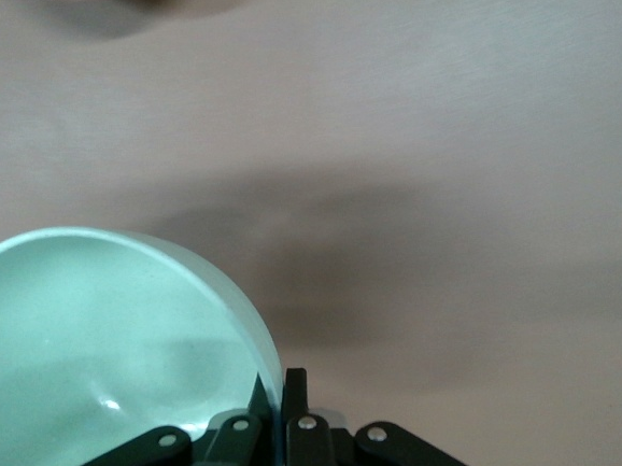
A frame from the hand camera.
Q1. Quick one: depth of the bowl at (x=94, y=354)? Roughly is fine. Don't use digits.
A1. Eighteen centimetres.

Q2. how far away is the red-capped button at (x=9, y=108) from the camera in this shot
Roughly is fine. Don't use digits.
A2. Can't see any red-capped button.

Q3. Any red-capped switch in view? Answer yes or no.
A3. No.

